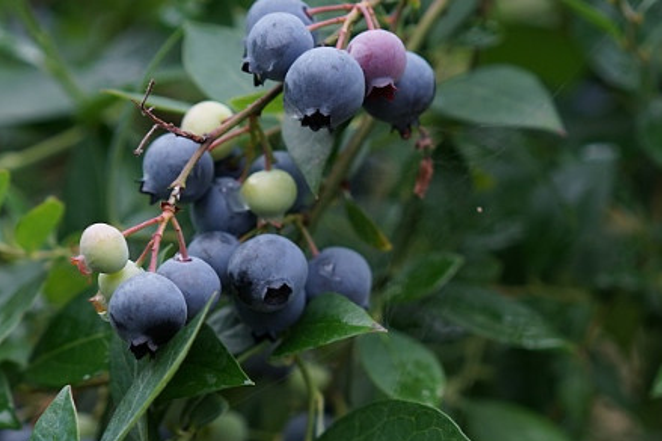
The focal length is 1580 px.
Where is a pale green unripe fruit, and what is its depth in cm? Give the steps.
Position in the image: (208, 123)
Opposite edges: (195, 104), (228, 153)
Span in the image = sqrt((228 - 195)**2 + (153 - 104)**2) = 59 px
Real span ~ 1.2 cm
Depth = focal length * real span / span in the image = 1580 * 1.2 / 59 = 32.1 cm
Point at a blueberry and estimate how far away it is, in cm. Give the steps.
Position in the image: (147, 311)
Opposite edges: (131, 351), (162, 275)
Span in the image = sqrt((162 - 131)**2 + (351 - 275)**2) = 82 px
Real span ~ 1.5 cm
Depth = focal length * real span / span in the image = 1580 * 1.5 / 82 = 28.9 cm
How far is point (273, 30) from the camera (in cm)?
29.9
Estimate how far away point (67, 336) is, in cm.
35.9
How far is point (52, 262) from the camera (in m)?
0.386
